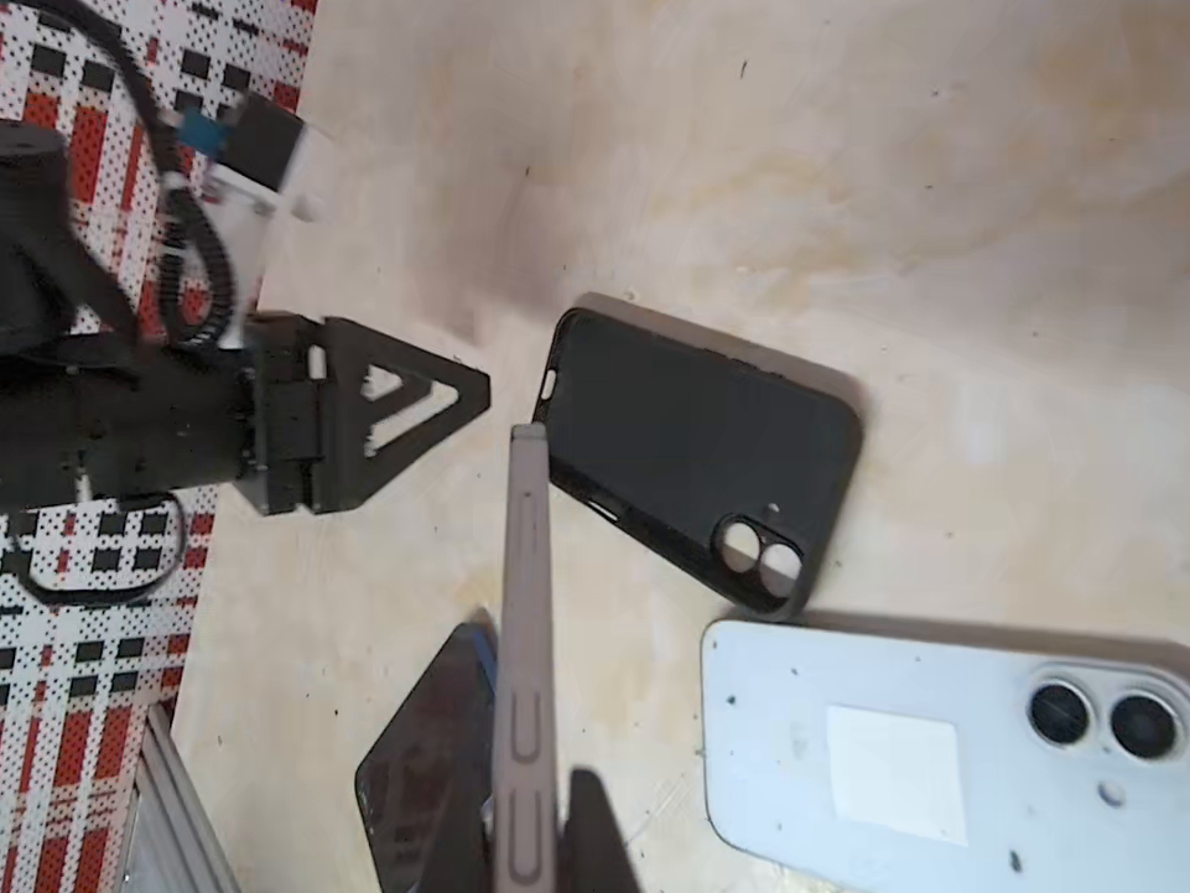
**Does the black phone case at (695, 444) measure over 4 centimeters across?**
Yes.

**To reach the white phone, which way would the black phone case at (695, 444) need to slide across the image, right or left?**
Right.

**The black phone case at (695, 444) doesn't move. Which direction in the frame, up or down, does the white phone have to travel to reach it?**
Up.

